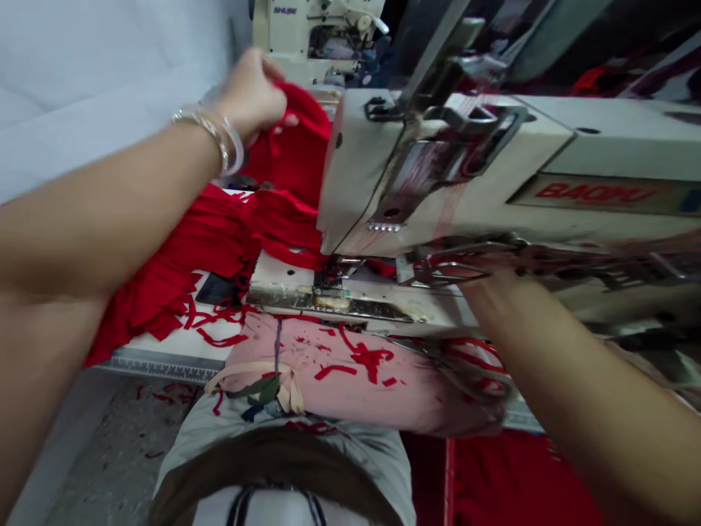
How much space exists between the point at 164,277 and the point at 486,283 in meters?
0.372

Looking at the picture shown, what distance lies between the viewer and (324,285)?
28.2cm

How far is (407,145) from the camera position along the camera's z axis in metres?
0.114

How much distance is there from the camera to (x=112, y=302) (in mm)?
218

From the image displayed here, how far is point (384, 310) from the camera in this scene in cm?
28.6

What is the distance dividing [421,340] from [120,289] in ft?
1.405

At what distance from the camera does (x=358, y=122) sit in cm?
10.9

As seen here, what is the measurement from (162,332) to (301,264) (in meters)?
0.238

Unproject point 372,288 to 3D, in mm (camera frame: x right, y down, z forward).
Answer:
(24, 41, 298)

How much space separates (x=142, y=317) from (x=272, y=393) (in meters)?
0.211

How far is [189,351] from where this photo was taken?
256 millimetres

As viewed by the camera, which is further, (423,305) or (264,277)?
(423,305)

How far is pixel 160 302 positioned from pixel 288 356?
19.8 cm

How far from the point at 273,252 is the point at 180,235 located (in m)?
0.185

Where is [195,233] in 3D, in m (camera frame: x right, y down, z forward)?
(-0.247, -0.066, 0.319)

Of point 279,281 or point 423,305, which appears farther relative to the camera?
point 423,305

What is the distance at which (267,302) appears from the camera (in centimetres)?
24.6

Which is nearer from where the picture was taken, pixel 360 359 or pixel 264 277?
pixel 264 277

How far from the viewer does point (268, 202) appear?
28.1cm

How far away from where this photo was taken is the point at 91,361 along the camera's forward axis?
0.202 metres

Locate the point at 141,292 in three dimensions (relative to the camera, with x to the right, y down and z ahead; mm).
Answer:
(-271, 53, 234)
